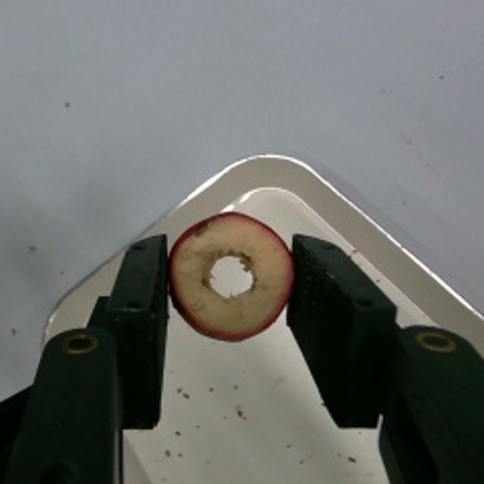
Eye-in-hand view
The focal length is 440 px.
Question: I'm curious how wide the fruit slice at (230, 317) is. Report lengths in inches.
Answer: 0.9 in or so.

